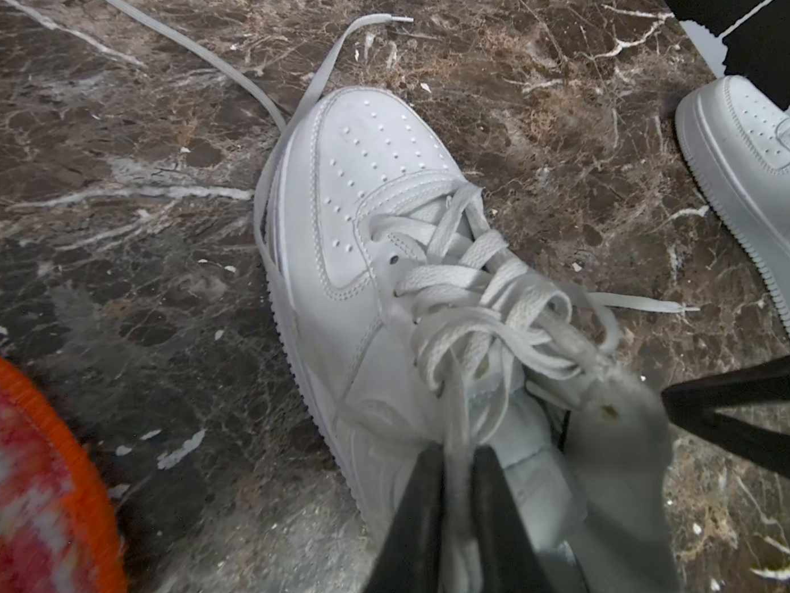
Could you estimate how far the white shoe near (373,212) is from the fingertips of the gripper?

about 96 mm

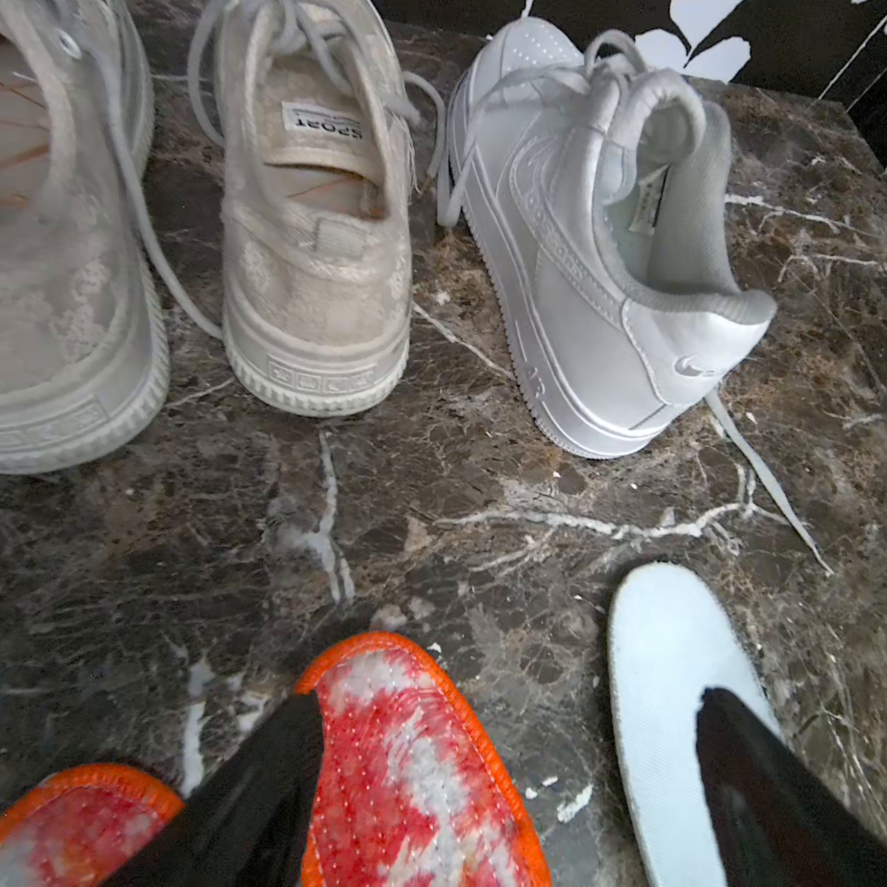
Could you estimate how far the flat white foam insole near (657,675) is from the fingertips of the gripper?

about 154 mm

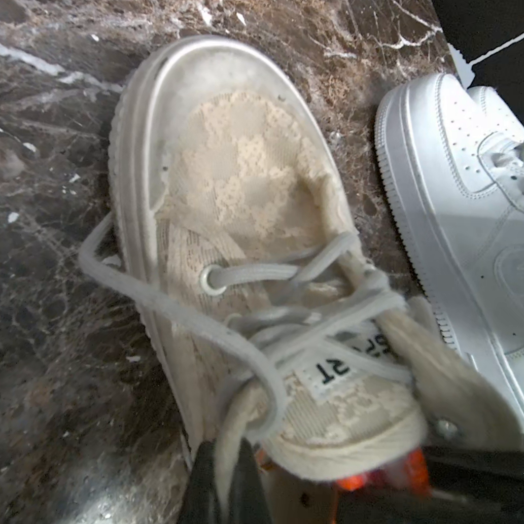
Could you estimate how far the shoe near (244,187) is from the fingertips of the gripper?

about 85 mm

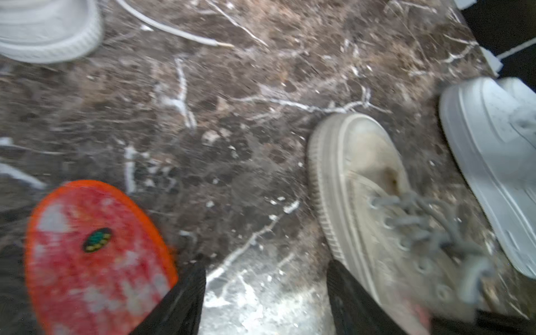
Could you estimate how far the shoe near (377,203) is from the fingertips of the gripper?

about 107 mm

